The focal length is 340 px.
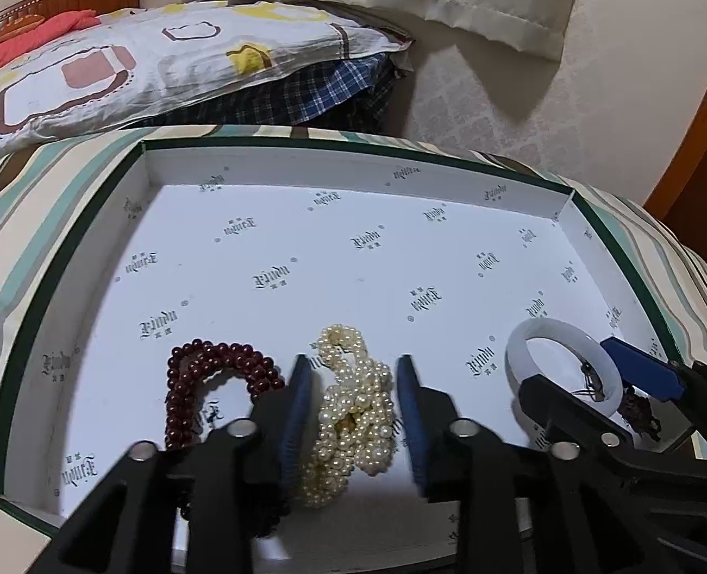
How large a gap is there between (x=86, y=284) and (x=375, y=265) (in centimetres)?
15.2

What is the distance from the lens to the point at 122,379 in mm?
112

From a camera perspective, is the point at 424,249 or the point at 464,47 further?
the point at 464,47

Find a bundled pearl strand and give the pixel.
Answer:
(355, 410)

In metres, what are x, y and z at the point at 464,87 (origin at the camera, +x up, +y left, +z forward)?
(0.502, -0.280, 0.704)

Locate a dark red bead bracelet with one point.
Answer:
(208, 361)

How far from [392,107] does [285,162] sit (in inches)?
32.33

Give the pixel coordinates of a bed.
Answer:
(83,68)

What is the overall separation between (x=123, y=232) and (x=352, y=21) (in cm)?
83.7

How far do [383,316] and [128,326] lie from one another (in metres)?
0.121

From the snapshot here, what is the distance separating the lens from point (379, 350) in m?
0.145

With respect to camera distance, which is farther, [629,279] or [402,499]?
[629,279]

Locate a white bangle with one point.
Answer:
(562,345)

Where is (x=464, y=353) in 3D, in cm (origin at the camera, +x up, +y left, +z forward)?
(-3.2, -5.3, 15.1)

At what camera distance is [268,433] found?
8.0 centimetres

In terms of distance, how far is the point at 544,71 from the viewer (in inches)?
21.72

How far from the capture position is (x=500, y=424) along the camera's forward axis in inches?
5.09

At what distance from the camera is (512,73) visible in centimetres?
60.3

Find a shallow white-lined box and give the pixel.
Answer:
(355, 163)

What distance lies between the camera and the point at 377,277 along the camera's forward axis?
0.172 metres

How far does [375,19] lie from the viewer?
2.265 feet
